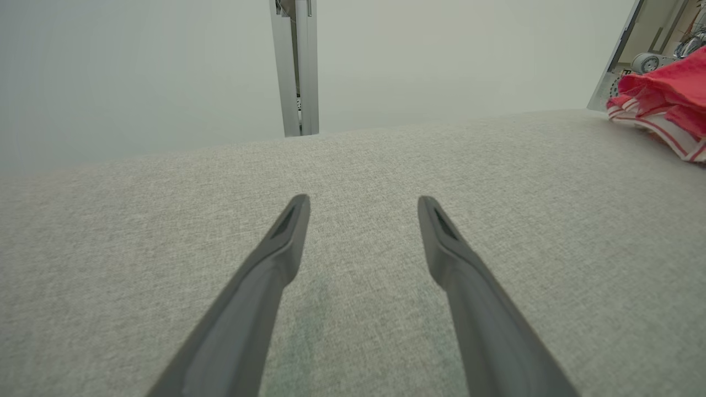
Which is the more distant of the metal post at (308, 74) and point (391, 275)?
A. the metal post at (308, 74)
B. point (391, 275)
A
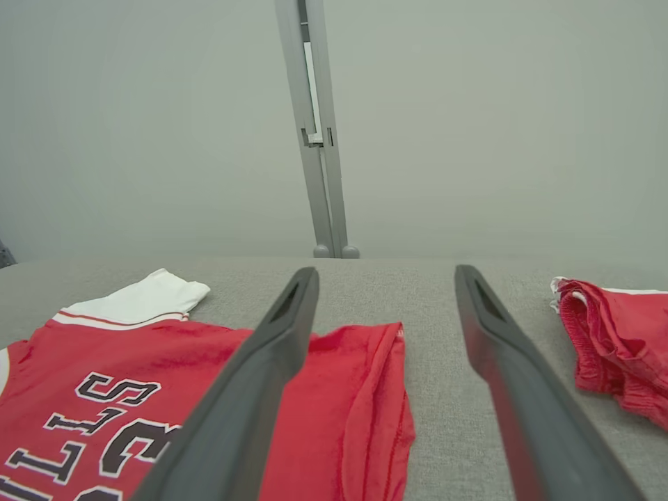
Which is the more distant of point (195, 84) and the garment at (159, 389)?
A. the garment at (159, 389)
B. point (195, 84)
B
